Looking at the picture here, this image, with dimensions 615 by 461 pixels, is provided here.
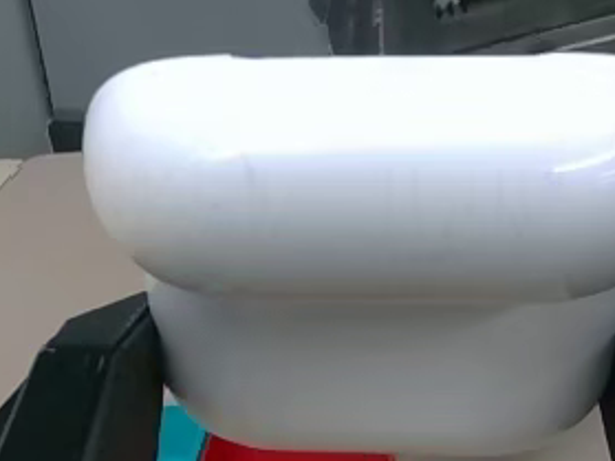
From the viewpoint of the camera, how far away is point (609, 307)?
8.2 centimetres

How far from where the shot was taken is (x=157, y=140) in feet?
0.236

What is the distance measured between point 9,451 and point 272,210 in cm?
2.8

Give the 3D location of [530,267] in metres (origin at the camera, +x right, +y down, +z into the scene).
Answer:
(0.018, 0.003, 0.072)

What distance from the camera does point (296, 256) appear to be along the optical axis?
2.90 inches

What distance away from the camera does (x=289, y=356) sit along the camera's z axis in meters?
0.089

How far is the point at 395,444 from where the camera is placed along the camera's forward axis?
0.310 ft

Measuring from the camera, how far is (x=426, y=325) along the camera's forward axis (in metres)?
0.085

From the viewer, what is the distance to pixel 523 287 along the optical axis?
2.90 inches

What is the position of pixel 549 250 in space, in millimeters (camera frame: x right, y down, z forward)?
(20, 2, 71)

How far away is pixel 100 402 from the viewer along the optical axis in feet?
0.241

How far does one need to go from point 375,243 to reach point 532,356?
23mm

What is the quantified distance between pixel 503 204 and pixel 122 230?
0.032 meters

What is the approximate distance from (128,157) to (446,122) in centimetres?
2.6

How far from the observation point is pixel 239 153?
0.232 feet

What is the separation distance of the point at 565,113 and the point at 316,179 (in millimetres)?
21

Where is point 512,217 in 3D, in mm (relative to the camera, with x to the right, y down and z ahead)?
(16, -1, 70)
